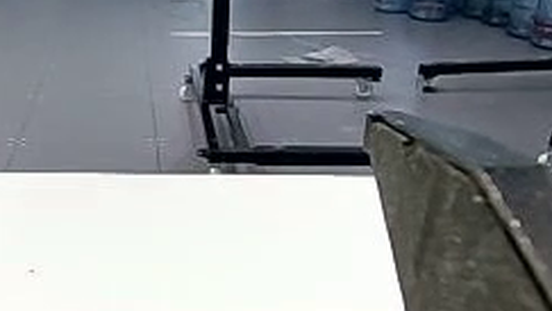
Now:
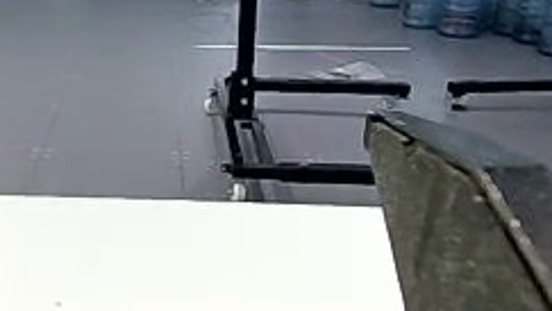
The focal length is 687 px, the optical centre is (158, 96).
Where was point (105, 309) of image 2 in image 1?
[85, 280]
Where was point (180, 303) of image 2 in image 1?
[157, 272]
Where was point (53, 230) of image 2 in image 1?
[32, 207]
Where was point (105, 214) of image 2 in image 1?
[83, 191]
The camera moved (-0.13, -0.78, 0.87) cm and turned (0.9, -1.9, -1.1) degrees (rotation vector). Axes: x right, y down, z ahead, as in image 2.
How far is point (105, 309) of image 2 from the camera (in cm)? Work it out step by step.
In image 1: (85, 280)
Lens distortion: small
Without the rotation = (85, 280) rotated by (-0.9, 1.9, 1.1) degrees = (104, 290)
Shift in y = 290 - 309 = -19 px
Pixels from centre = 290 - 96 = 194 px
Depth = (focal length × move down - pixels from centre × move ahead) / shift = (687 × (-0.78) - 194 × 0.87) / (-19) = (-535.86 - 168.78) / (-19) = -704.64 / (-19) = 37.1 cm
